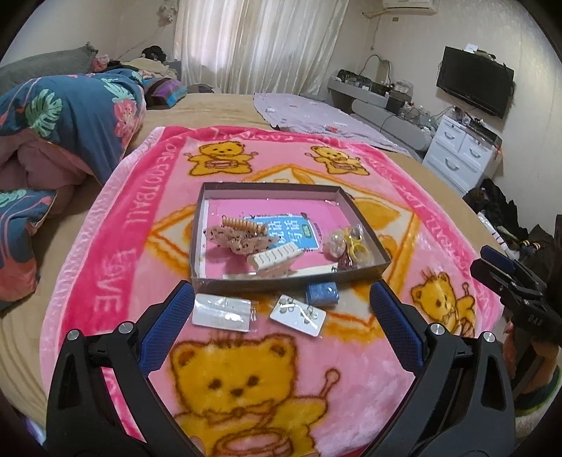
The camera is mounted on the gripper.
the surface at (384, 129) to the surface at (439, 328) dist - 222.3 centimeters
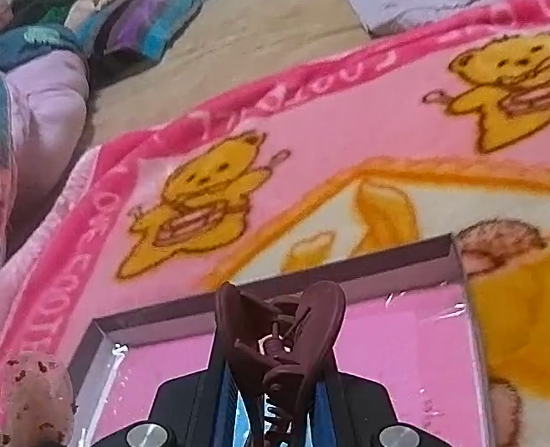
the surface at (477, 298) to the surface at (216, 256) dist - 24.7 centimeters
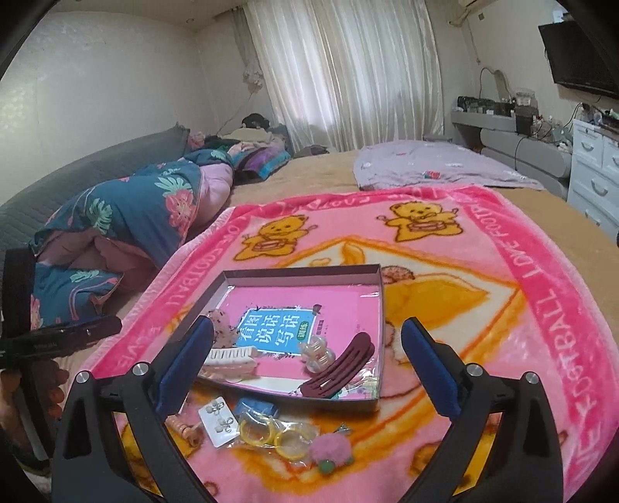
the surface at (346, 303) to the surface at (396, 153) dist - 119.0 centimeters
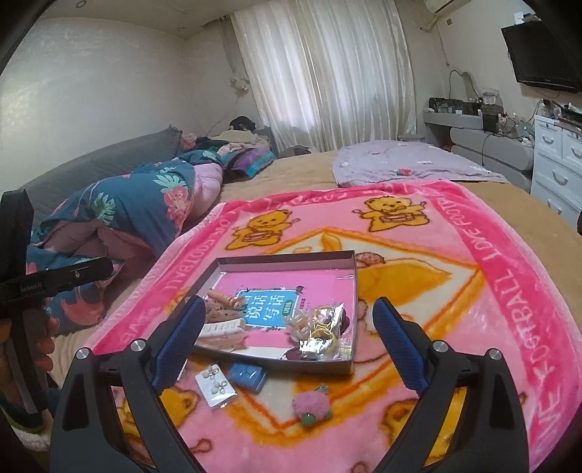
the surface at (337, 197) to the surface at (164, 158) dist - 169.8 centimeters
